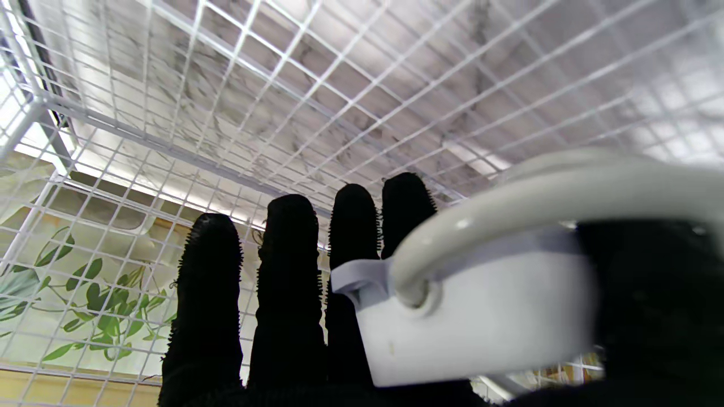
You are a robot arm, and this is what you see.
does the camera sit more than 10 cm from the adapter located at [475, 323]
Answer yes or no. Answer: no
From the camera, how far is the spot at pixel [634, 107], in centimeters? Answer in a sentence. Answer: In camera coordinates, the spot at pixel [634, 107] has a depth of 11.7 cm.
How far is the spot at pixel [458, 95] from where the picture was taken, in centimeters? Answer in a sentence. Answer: Looking through the camera, the spot at pixel [458, 95] is about 13.2 cm away.
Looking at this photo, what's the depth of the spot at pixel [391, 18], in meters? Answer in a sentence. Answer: Looking through the camera, the spot at pixel [391, 18] is about 0.106 m away.
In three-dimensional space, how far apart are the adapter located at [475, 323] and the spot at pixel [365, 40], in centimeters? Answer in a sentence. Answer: The Euclidean distance from the adapter located at [475, 323] to the spot at pixel [365, 40] measures 10.4 cm.
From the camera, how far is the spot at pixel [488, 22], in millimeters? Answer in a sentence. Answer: The depth of the spot at pixel [488, 22] is 100 mm.
